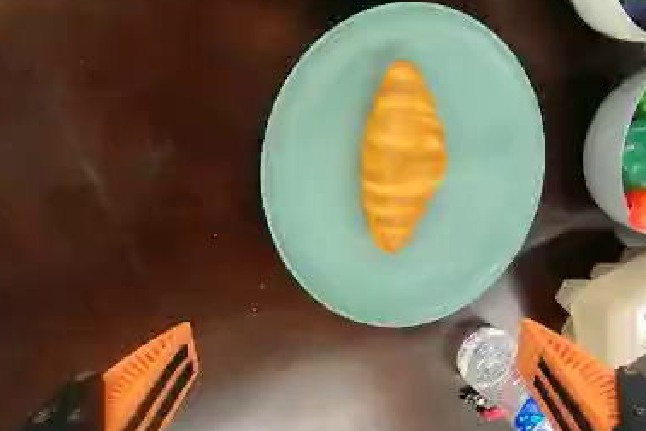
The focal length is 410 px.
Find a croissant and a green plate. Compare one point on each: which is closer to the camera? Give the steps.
Croissant: at (402, 156), depth ~ 30.0 cm
Green plate: at (470, 233), depth ~ 38.7 cm
Depths: 30.0 < 38.7
Closer to the camera: croissant
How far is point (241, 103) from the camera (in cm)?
29.4
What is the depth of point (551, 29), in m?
0.377
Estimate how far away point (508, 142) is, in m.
0.374
